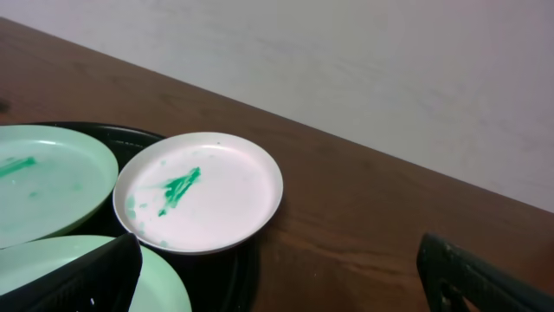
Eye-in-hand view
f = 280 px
Question: In terms of distance from the camera, does pixel (482, 199) exceed pixel (190, 239)?
A. Yes
B. No
Answer: A

Question: What's the distance between pixel (384, 75) and pixel (190, 239)?
A. 9.8 in
B. 18.0 in
C. 2.9 in
D. 5.4 in
Answer: B

Question: Distance of pixel (170, 256) from the lens?
A. 10.5 in
B. 21.3 in
C. 5.2 in
Answer: A

Question: What distance separates pixel (384, 75) from the camera?
A. 49.3 in
B. 32.2 in
C. 21.1 in
Answer: C

Question: Can you tell how far pixel (31, 237) is from the camera?
A. 9.4 in
B. 4.5 in
C. 19.8 in
Answer: A

Question: Tell me if pixel (239, 219) is farther away than pixel (196, 110).
A. No
B. Yes
Answer: A

